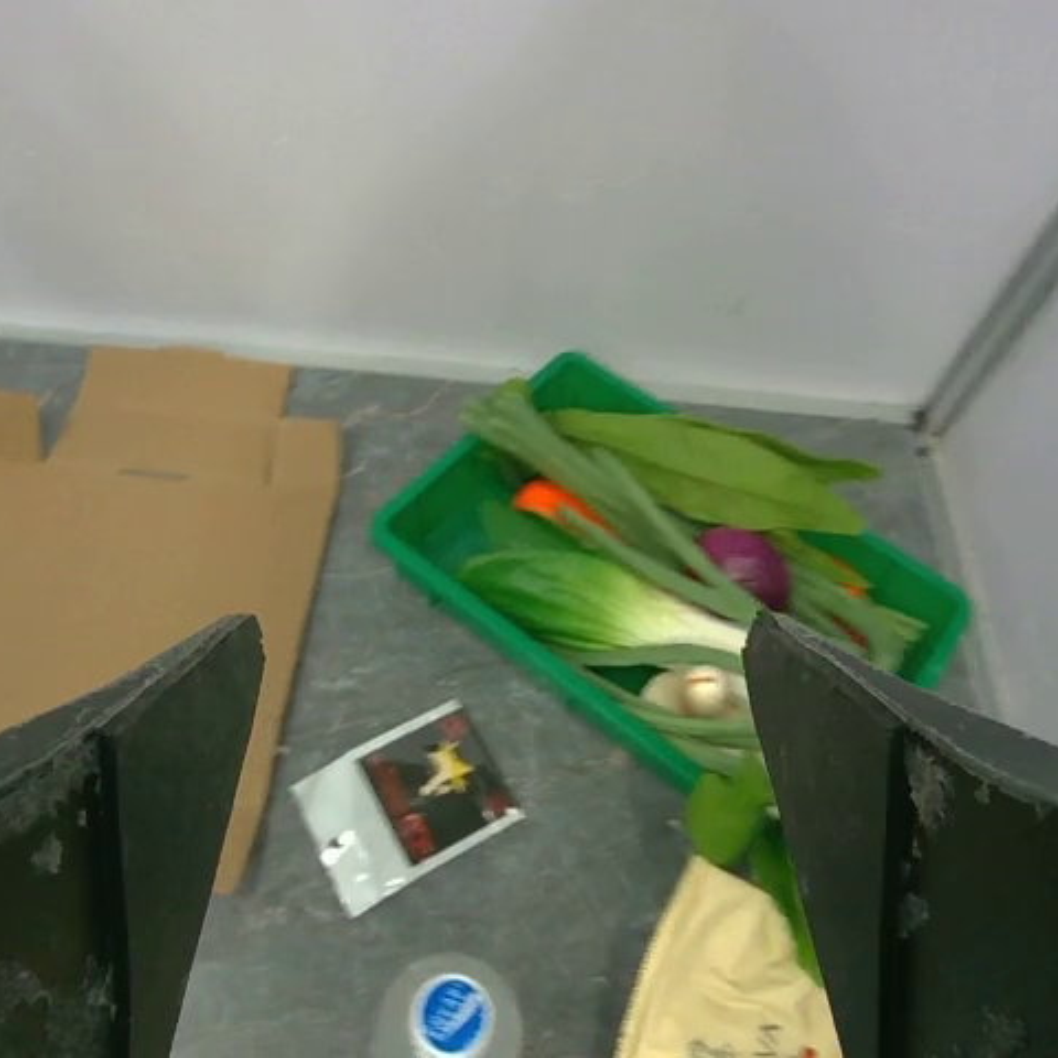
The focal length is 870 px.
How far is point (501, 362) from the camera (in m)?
0.789
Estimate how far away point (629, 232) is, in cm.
67.8
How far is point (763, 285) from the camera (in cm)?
71.3
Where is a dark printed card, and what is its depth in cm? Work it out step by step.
Location: (439, 787)
Opposite edges: (408, 730), (465, 837)
Size in the image = sqrt((465 - 408)^2 + (837 - 730)^2) = 121 px
Real size: about 8.0 cm
Depth = focal length * real size / size in the image = 870 * 8.0 / 121 = 57.5 cm
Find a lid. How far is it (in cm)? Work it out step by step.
Location: (450, 1019)
Opposite edges: (411, 1015), (492, 1015)
Size in the image = 492 - 411 = 81 px
Real size: about 3.0 cm
Depth = focal length * real size / size in the image = 870 * 3.0 / 81 = 32.2 cm
